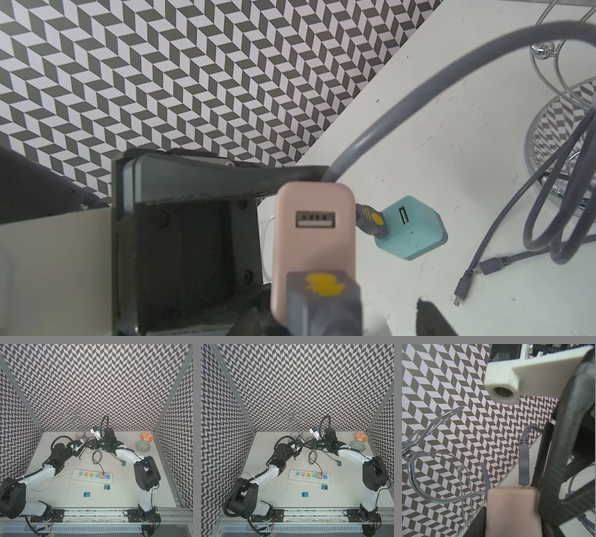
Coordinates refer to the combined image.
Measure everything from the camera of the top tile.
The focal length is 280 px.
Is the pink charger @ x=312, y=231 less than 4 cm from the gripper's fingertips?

yes

